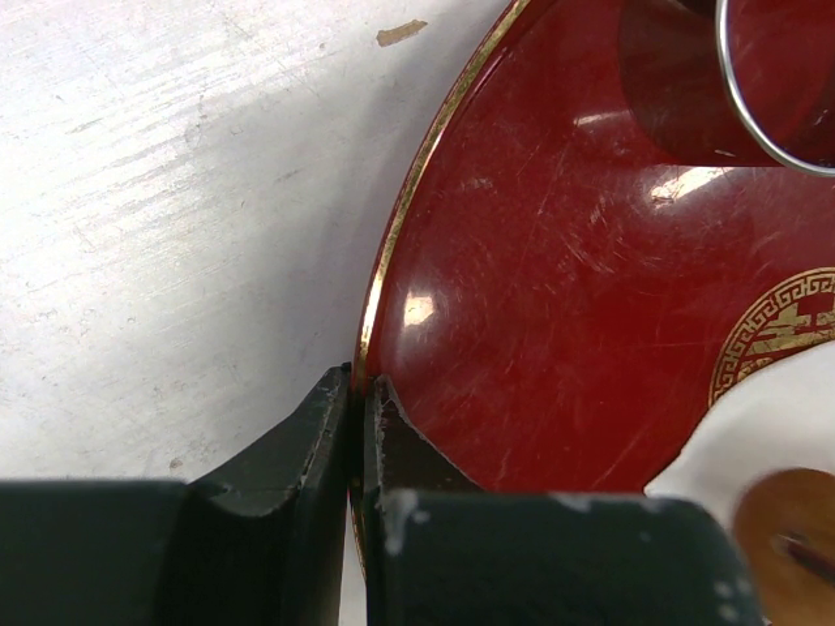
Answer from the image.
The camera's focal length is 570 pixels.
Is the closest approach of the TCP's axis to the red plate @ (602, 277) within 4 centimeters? no
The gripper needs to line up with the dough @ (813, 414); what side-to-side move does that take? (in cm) 15.0 centimeters right
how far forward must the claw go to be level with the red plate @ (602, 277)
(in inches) 1.1 inches
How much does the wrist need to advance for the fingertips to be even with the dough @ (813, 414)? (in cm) 1.4 centimeters
